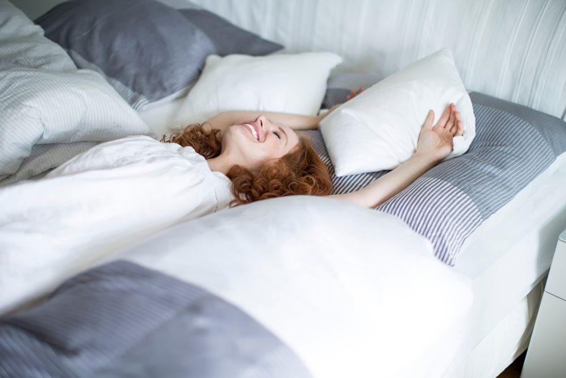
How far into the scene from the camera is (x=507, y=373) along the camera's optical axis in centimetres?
157

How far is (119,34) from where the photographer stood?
198 cm

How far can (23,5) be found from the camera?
2893 mm

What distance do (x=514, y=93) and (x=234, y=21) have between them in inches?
51.3

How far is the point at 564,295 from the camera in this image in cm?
128

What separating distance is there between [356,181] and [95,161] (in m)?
0.65

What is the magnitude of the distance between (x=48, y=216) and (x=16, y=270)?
0.44ft

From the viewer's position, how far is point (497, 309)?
1.24 m

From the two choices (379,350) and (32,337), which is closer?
(32,337)

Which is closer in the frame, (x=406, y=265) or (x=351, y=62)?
(x=406, y=265)

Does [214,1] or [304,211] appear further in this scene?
[214,1]

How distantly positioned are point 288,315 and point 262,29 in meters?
1.75

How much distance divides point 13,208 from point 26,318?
383 millimetres

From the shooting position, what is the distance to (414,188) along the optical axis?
1.21 m

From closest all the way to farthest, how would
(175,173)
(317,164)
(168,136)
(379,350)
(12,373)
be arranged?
(12,373) → (379,350) → (175,173) → (317,164) → (168,136)

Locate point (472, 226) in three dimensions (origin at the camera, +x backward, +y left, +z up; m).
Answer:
(-1.14, -0.42, -0.08)

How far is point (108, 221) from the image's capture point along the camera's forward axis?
3.47 feet

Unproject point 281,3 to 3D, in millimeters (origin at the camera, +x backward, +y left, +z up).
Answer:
(-2170, 8, 774)

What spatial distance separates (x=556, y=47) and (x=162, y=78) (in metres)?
1.30

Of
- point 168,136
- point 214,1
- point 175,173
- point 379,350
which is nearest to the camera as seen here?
point 379,350

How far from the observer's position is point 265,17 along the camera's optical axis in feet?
7.38

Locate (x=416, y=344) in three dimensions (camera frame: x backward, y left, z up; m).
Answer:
(-0.92, -0.23, -0.27)

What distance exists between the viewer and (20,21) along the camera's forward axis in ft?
6.21
